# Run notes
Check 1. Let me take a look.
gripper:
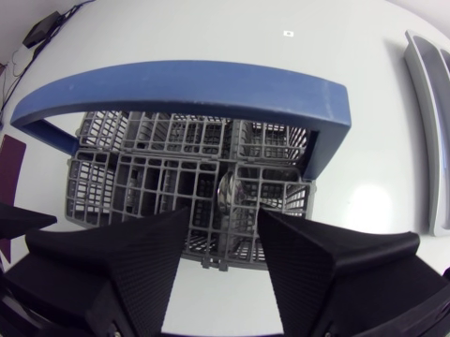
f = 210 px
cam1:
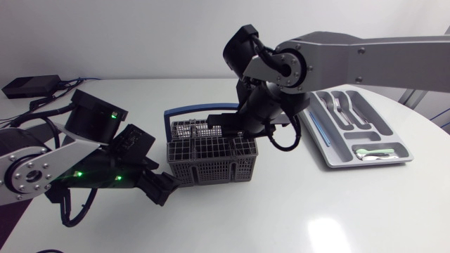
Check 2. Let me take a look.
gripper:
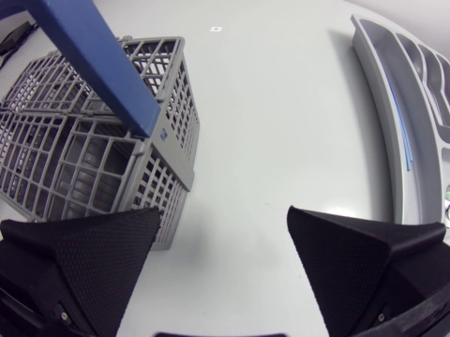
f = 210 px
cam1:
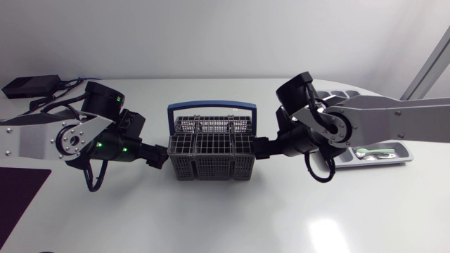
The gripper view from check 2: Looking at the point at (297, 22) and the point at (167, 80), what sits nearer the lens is the point at (167, 80).
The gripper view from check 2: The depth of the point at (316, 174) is 21.4 centimetres.
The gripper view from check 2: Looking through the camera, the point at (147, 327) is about 16.5 centimetres away.
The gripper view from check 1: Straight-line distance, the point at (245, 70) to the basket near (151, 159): 12.4 centimetres.
